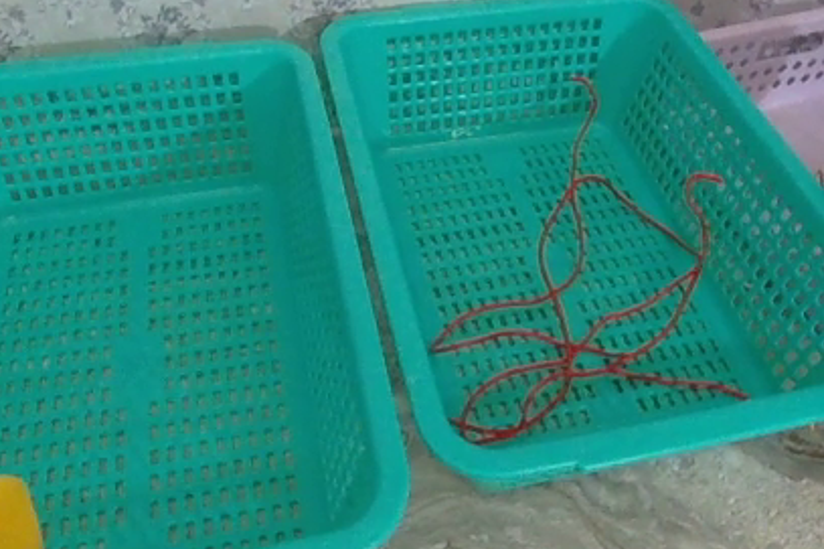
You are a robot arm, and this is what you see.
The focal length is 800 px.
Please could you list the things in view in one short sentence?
There are two green baskets, a red cord, part of a pale pink basket, and a yellow object at the lower left edge, on a patterned surface.
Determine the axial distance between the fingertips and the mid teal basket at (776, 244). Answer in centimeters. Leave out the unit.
35.4
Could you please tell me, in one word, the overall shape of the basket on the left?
Rectangular
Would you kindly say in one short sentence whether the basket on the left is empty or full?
The part of the left basket in view is empty.
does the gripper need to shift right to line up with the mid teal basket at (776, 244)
yes
